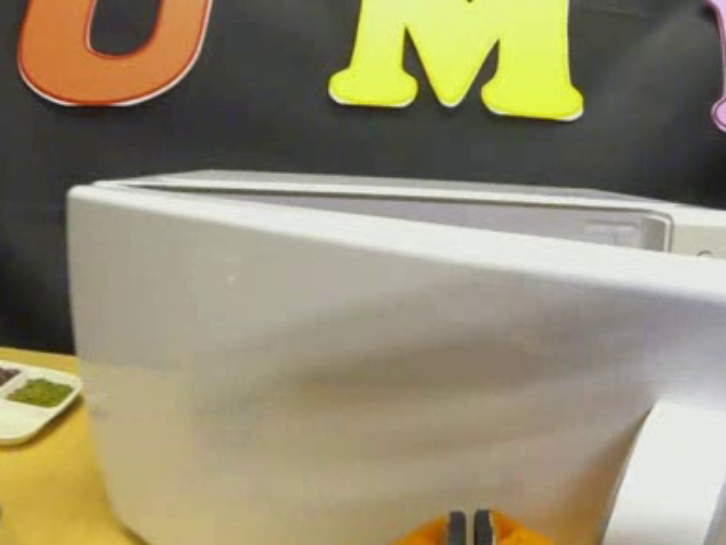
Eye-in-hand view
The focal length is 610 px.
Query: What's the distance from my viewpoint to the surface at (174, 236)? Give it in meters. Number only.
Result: 0.211
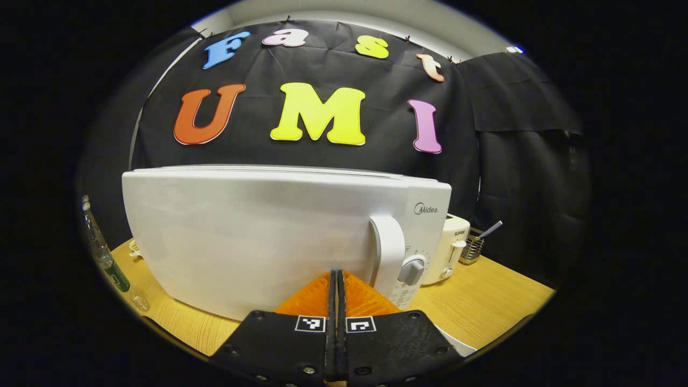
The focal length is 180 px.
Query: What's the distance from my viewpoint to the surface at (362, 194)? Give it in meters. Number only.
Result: 0.130
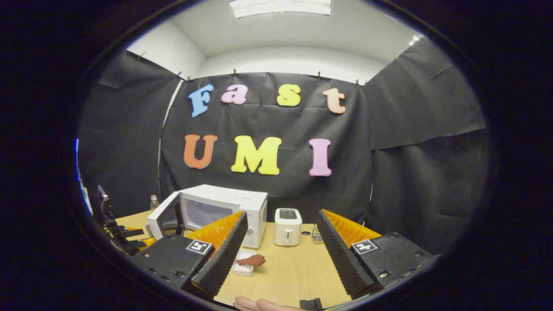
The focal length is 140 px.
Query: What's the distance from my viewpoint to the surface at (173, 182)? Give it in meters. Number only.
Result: 0.870
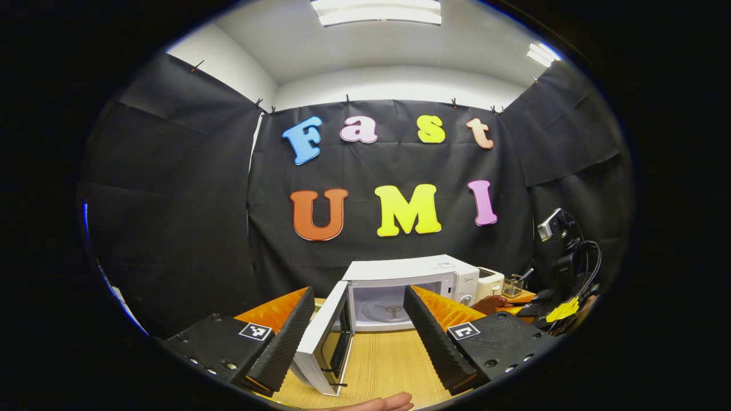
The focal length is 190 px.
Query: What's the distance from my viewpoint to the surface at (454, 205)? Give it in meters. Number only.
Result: 0.884
